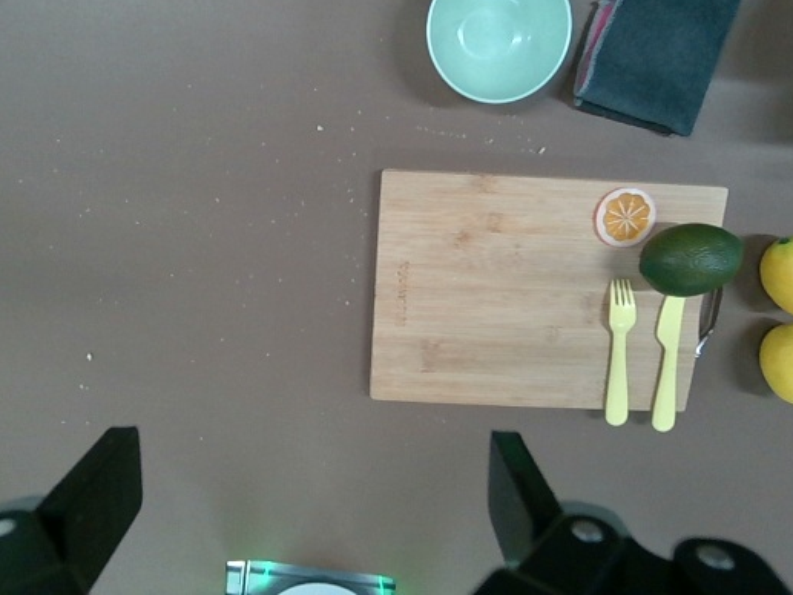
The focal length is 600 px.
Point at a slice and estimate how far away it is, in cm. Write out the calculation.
Pixel: (626, 210)
Edge pixels: (595, 216), (655, 216)
Apparent size = 655 − 595 = 60 px
Physical size ≈ 5.7 cm
Distance = focal length × physical size / apparent size = 600 × 5.7 / 60 = 57.0 cm
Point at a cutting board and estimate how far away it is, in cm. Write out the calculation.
Pixel: (497, 269)
Edge pixels: (542, 406), (553, 179)
Apparent size = √((553 − 542)² + (406 − 179)²) = 227 px
Physical size ≈ 23.5 cm
Distance = focal length × physical size / apparent size = 600 × 23.5 / 227 = 62.1 cm
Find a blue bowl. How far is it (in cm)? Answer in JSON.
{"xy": [500, 8], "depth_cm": 51.7}
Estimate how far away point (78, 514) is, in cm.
11.6
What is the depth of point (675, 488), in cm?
64.1
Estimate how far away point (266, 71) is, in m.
0.55
